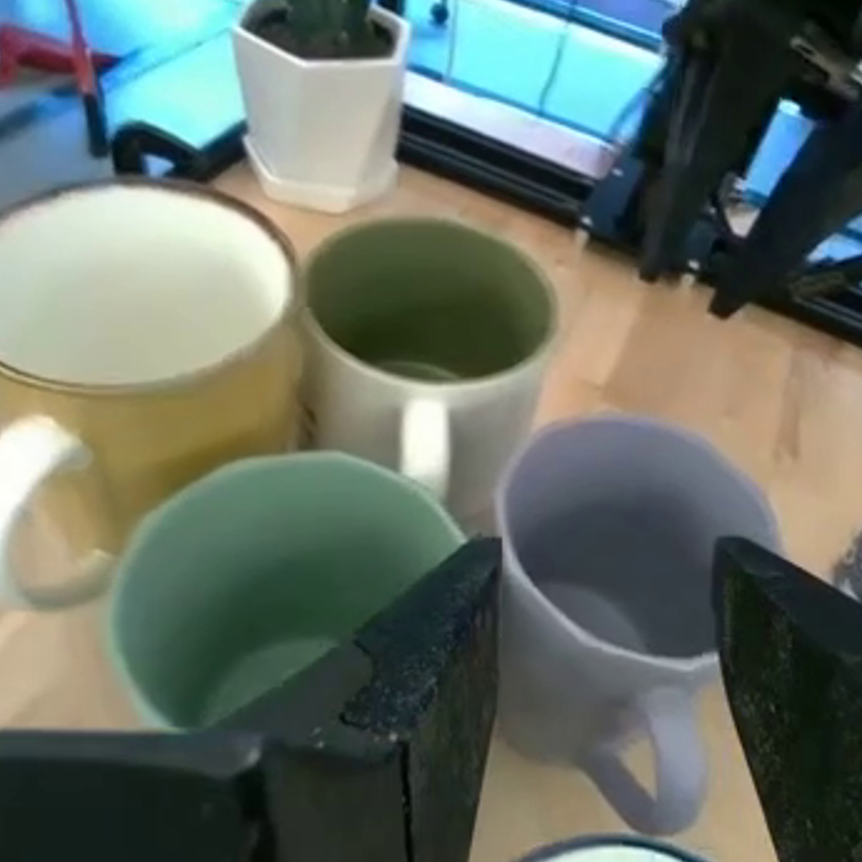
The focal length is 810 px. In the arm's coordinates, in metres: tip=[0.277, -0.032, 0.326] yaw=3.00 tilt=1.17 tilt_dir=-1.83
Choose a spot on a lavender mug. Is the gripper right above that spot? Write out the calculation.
Lavender mug: at (635, 555)
Going straight down, the gripper lands: below the image
Gap right in the image: about 0.069 m
Gap up in the image: about 0.118 m
Image right, in the arm's axes = (cos(yaw), sin(yaw)) = (cos(3.00), sin(3.00)) = (-0.990, 0.141)
Image up, in the arm's axes = (-sin(yaw), cos(yaw)) = (-0.141, -0.990)
Move = gap right * image right + gap up * image up = 0.069 * (-0.990, 0.141) + 0.118 * (-0.141, -0.990) = (-0.085, -0.107) m
Target = tip + move = (0.277, -0.032) + (-0.085, -0.107) = (0.192, -0.139) m
Length of the move = sqrt((-0.085)^2 + (-0.107)^2) = 0.137 m
Lined up (within 0.02 m)? 0.137 >= 0.02, so no
